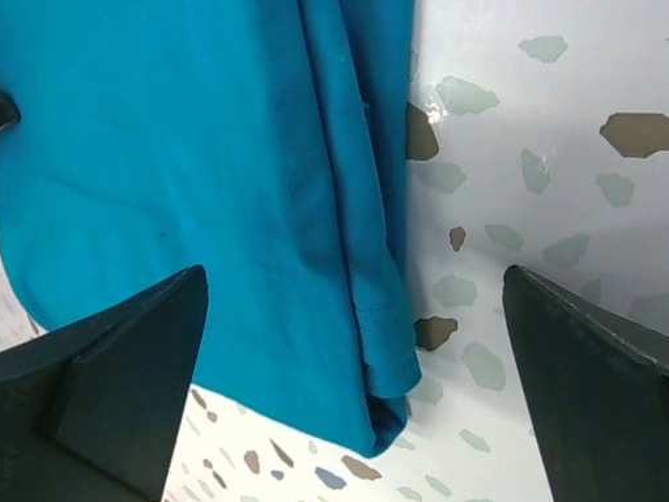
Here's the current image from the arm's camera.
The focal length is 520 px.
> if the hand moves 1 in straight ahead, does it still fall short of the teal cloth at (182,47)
Yep
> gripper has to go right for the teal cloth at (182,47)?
Nope
